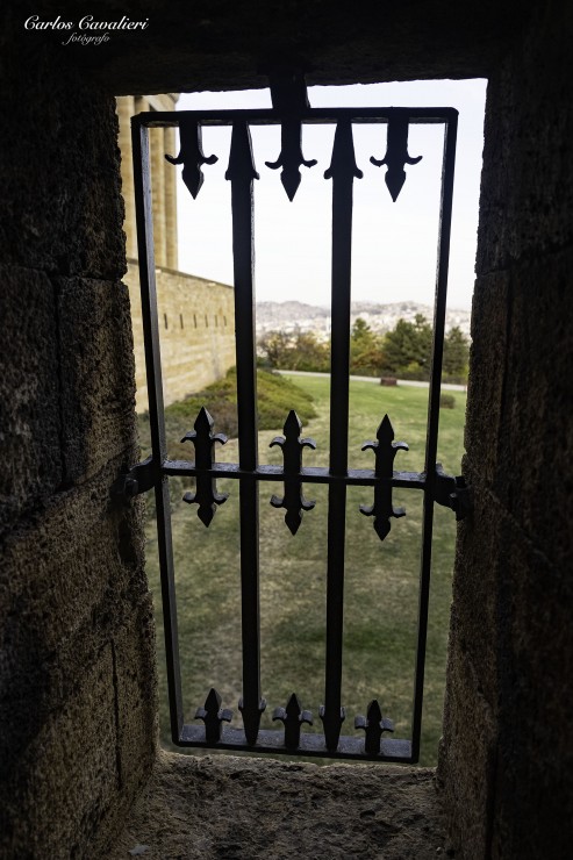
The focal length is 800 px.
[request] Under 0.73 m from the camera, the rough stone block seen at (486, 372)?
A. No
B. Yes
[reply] A.
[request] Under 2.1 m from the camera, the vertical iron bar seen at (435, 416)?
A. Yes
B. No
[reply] A.
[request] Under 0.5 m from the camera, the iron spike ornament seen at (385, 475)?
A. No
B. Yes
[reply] A.
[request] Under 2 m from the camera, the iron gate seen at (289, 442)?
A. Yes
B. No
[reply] A.
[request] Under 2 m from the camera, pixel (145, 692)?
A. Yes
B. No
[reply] A.
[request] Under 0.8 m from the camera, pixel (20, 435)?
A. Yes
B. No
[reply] B.
